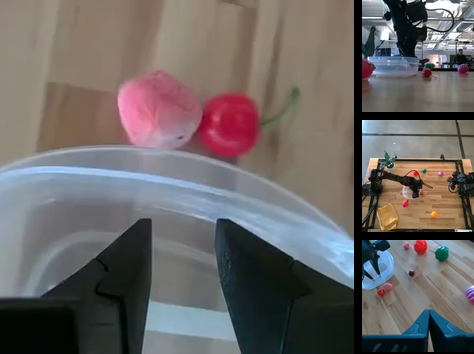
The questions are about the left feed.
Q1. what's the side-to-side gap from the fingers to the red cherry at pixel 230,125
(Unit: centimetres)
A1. Right: 1.8 centimetres

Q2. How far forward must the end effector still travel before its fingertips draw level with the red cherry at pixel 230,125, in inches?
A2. 1.3 inches

